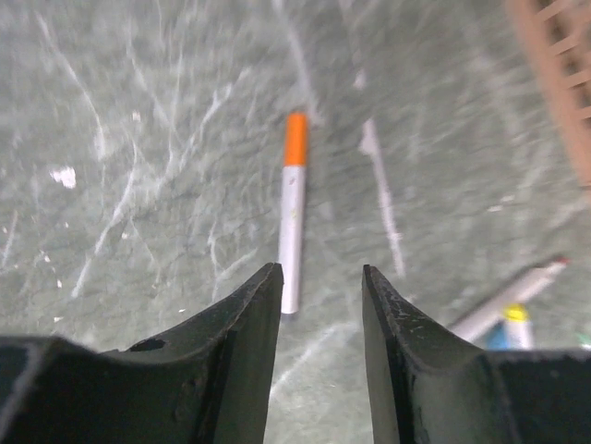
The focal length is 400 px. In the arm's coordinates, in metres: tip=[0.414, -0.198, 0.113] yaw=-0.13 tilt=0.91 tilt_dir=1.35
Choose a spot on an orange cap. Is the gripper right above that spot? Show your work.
Orange cap: at (295, 150)
Where the gripper would land: (310, 255)
Error right in the image: about -0.010 m
Error up in the image: about 0.061 m
Image right, in the arm's axes = (cos(yaw), sin(yaw)) = (cos(-0.13), sin(-0.13)) = (0.992, -0.130)
Image up, in the arm's axes = (-sin(yaw), cos(yaw)) = (0.130, 0.992)
Move = error right * image right + error up * image up = -0.010 * (0.992, -0.130) + 0.061 * (0.130, 0.992) = (-0.002, 0.062) m
Goal = tip + move = (0.414, -0.198) + (-0.002, 0.062) = (0.412, -0.136) m
Distance to move = sqrt((-0.002)^2 + 0.062^2) = 0.062 m
Lined up (within 0.02 m)? 0.062 >= 0.02, so no
